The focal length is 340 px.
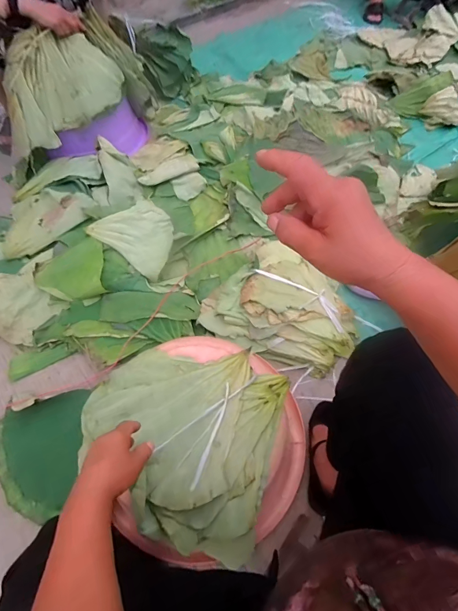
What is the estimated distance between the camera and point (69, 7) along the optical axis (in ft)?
4.342

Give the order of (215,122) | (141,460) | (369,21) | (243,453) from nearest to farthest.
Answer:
(141,460) → (243,453) → (215,122) → (369,21)

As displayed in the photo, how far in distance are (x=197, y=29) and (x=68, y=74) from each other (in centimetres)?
130.8

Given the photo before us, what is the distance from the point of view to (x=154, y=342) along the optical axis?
2.996 feet

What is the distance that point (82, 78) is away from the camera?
3.790 ft

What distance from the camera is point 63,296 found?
0.960 metres

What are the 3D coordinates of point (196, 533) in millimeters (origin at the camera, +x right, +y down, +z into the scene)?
(-54, 378, 563)

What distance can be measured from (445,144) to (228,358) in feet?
4.581

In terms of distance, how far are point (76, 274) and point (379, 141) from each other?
1.199 metres

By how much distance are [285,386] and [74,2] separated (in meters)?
1.635

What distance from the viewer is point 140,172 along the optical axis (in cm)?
118.6

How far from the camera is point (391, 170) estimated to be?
1.207 m

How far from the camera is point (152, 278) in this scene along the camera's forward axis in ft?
3.305

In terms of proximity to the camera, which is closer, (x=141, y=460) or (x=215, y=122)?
(x=141, y=460)

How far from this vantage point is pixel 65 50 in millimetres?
1172

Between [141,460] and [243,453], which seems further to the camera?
[243,453]

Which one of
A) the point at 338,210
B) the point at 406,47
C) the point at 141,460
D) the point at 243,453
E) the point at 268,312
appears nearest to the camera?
the point at 338,210

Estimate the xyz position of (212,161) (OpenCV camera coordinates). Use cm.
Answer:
(-6.0, -52.7, 124.1)

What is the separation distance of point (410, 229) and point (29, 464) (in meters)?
1.266

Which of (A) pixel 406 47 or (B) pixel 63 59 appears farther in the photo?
(A) pixel 406 47

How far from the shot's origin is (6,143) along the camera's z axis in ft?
4.547

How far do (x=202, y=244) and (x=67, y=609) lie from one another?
3.061ft

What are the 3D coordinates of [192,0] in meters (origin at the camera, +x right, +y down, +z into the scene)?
(-0.227, -1.916, 2.136)
